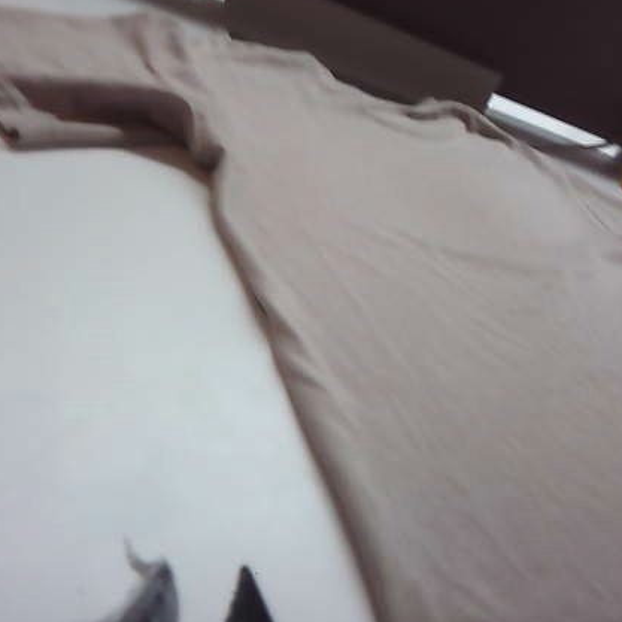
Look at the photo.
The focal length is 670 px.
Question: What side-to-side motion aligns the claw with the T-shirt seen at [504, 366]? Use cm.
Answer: The left-right offset of the T-shirt seen at [504, 366] with respect to the end effector is 15.0 centimeters to the right.

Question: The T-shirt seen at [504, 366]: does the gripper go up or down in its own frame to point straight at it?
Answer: For pointing at the T-shirt seen at [504, 366], the required vertical shift in the end effector's frame is down.

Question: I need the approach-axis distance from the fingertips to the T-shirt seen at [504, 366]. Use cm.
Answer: Ignoring sideways offset, the T-shirt seen at [504, 366] is ahead of the fingertips along the approach axis by 28.1 centimeters.

